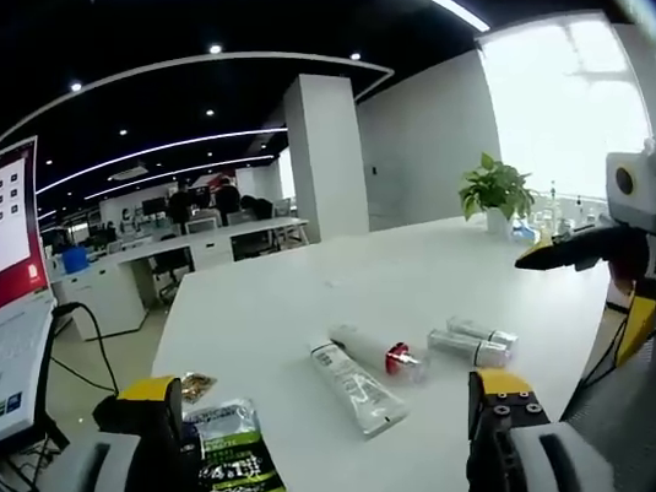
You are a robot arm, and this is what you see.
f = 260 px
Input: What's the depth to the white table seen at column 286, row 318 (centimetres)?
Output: Roughly 52.2 cm
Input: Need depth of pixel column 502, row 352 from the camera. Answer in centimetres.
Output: Roughly 27.1 cm
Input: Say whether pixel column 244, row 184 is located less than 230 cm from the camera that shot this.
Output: Nope
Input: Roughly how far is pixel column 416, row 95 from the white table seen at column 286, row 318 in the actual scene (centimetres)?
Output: Roughly 337.0 cm
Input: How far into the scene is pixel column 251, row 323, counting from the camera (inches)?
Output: Roughly 20.2 in
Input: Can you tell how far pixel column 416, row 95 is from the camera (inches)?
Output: Roughly 111.2 in
